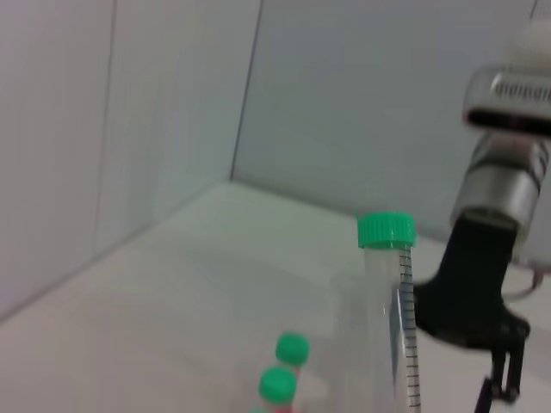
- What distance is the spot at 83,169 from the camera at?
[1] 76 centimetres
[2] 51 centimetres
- 2
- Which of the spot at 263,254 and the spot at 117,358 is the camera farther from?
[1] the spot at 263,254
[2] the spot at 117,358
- 1
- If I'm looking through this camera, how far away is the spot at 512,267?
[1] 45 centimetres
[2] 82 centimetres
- 2
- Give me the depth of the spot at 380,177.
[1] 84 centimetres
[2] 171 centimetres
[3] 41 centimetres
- 1
